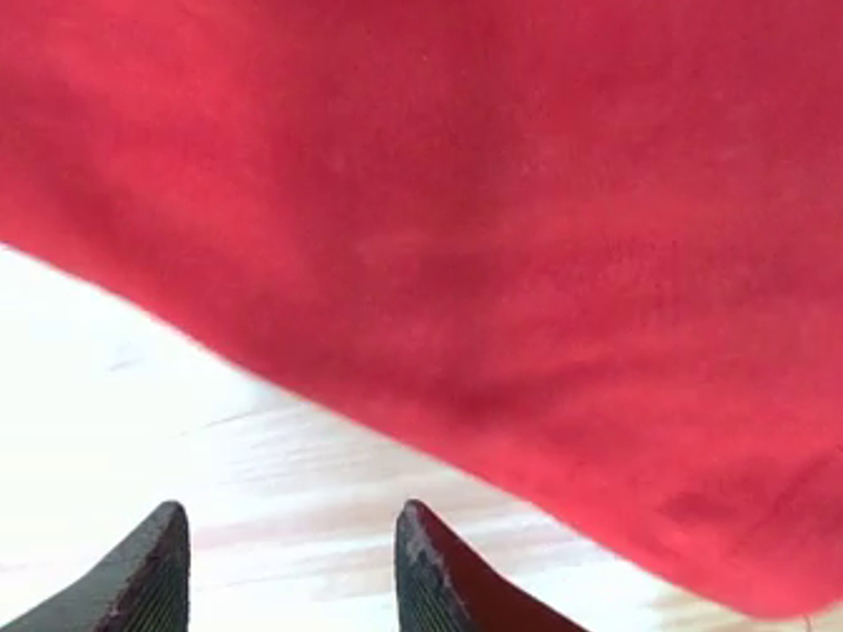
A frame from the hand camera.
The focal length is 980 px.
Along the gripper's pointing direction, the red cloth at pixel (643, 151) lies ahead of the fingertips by 4 centimetres.
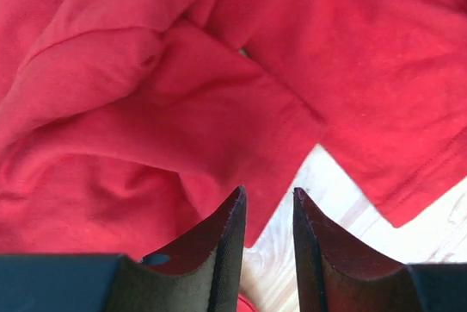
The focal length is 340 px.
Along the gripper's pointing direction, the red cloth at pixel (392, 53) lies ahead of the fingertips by 6 centimetres.
